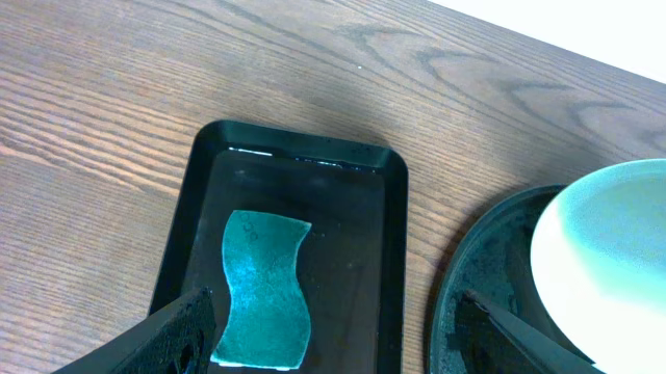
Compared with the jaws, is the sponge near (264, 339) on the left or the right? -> left
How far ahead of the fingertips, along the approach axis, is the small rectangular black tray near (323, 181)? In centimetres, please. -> 22.8 centimetres
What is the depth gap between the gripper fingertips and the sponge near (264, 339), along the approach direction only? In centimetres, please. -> 10.4 centimetres
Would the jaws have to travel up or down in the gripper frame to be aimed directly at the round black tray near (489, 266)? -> down
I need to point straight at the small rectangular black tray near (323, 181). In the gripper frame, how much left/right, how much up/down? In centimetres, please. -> 1.2 centimetres to the left; 6.7 centimetres down
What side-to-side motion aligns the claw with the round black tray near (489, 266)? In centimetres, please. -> 15.0 centimetres to the right
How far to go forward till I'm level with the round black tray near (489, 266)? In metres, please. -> 0.190 metres
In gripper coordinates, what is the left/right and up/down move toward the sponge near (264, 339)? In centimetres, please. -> 5.2 centimetres to the left; 13.9 centimetres down
